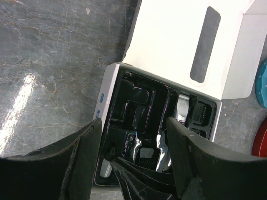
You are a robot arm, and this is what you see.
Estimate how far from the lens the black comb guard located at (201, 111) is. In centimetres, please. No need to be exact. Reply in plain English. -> The picture puts the black comb guard located at (201, 111) at a depth of 37 cm.
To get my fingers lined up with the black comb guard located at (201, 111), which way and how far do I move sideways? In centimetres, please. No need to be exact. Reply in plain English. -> Centering the tool tip on the black comb guard located at (201, 111) calls for a sideways translation of 15 cm right.
